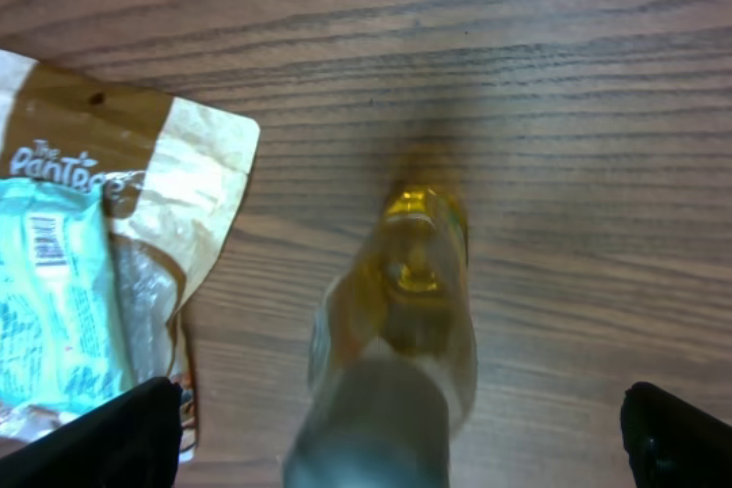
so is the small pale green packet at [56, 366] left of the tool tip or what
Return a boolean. true
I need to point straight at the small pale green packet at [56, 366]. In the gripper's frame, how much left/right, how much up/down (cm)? The alignment correction needed for the small pale green packet at [56, 366] in the gripper's own frame is 18.2 cm to the left and 7.9 cm down.
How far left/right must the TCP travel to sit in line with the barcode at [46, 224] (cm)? I need to move sideways to line up with the barcode at [46, 224], and the move is 16.4 cm to the left.
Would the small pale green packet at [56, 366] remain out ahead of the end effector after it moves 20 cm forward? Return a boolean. false
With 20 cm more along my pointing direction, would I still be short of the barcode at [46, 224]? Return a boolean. false
